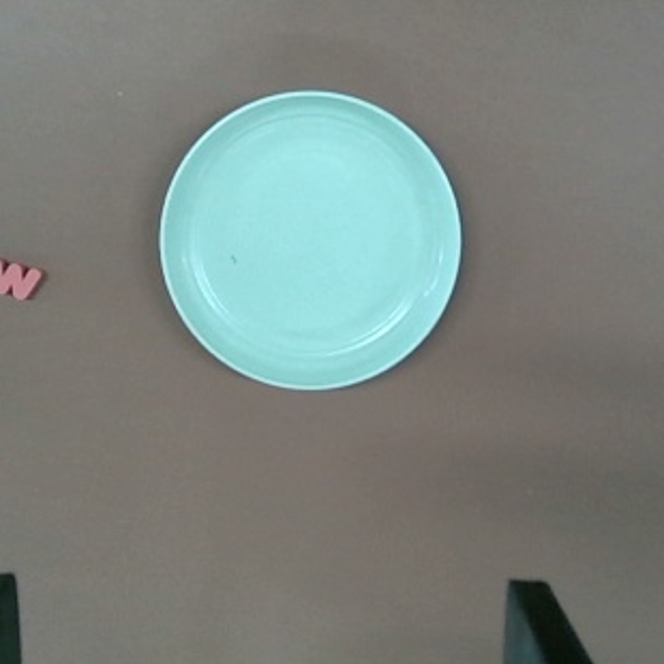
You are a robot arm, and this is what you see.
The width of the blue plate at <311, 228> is 198 mm.
